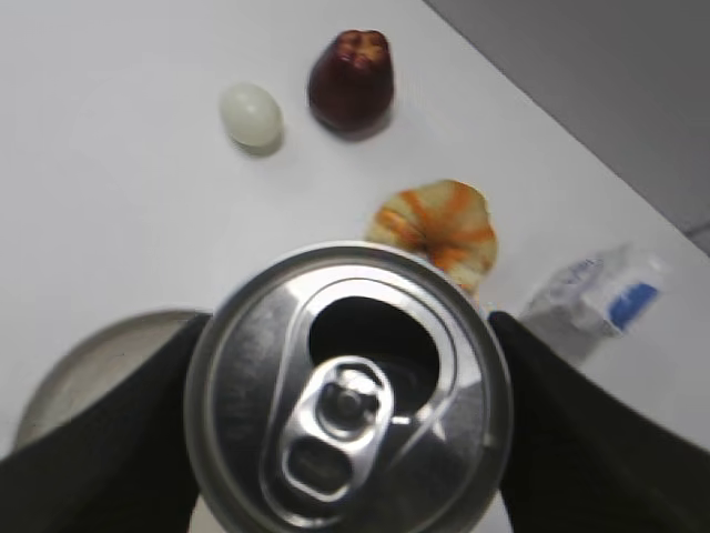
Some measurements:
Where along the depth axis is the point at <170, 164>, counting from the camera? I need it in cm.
Approx. 45.0 cm
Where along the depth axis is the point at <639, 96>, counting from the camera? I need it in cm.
Approx. 38.4 cm
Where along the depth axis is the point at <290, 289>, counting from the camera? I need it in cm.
Approx. 9.3 cm
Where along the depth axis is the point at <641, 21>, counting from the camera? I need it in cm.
Approx. 34.0 cm
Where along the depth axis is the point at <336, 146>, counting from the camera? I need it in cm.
Approx. 45.9 cm
